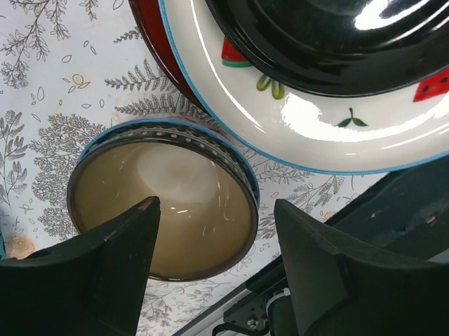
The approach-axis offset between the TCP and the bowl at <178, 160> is 0.052 metres.
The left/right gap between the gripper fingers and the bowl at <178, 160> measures 0.028 metres left.
